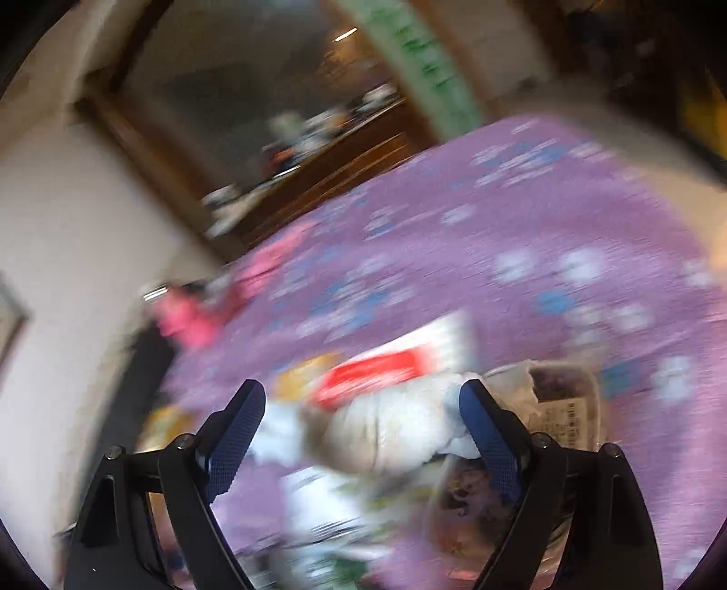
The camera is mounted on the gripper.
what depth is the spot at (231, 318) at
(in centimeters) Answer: About 50.9 centimeters from the camera.
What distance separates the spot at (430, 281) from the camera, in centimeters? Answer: Roughly 24.2 centimeters from the viewpoint.
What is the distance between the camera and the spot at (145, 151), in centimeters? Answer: Roughly 102.6 centimeters from the viewpoint.
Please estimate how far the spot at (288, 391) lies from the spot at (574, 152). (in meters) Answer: That's roughly 0.397 meters.
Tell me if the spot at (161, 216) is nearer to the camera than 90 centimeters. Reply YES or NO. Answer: NO.
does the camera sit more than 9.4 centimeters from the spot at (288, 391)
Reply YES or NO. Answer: YES.
